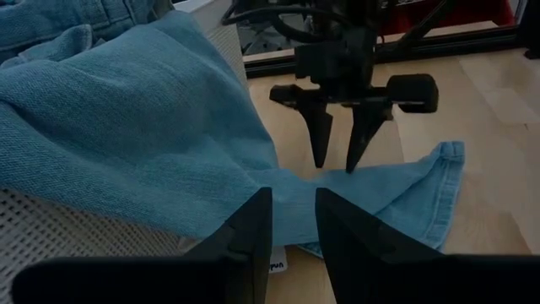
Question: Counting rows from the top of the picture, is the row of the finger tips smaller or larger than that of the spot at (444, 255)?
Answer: smaller

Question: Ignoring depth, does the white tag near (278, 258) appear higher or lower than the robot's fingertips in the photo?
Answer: lower

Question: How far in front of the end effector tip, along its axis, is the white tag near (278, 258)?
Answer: 13.1 centimetres

